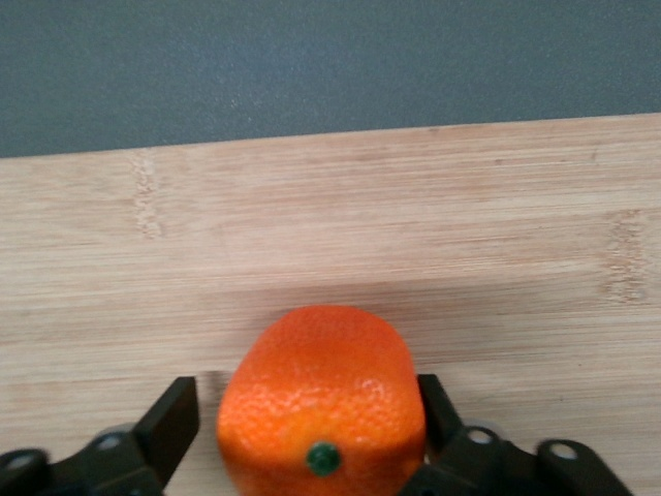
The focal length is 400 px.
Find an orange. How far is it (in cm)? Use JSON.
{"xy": [322, 413], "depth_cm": 10.7}
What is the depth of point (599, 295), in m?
0.155
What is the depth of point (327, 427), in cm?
10.6
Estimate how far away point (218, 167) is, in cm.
15.3
